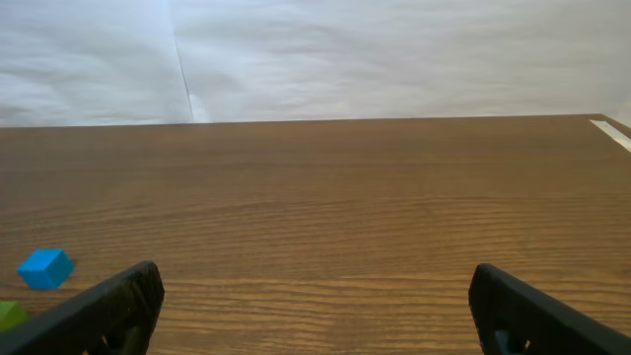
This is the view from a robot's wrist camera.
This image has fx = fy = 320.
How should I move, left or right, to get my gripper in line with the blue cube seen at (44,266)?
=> left
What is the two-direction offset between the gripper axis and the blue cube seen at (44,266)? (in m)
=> 0.253 m left / 0.137 m down
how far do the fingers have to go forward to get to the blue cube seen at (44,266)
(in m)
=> 0.146 m
